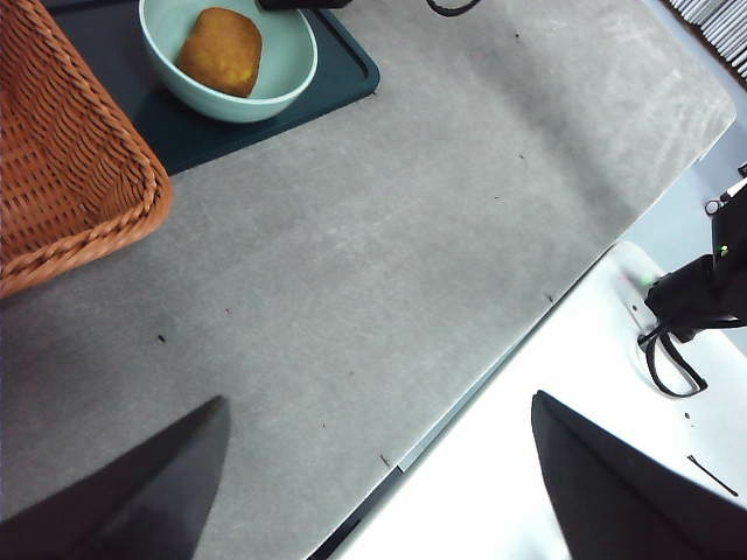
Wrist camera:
Question: How far forward, along the gripper's axis, is the bowl near [290, 61] from the tips of the jaws? (in centimetres)
Answer: 34.4 centimeters

Question: Aligning with the bowl near [290, 61]. Lateral correction? Vertical correction? (in centimetres)
Answer: 7.3 centimeters to the left; 8.7 centimeters up

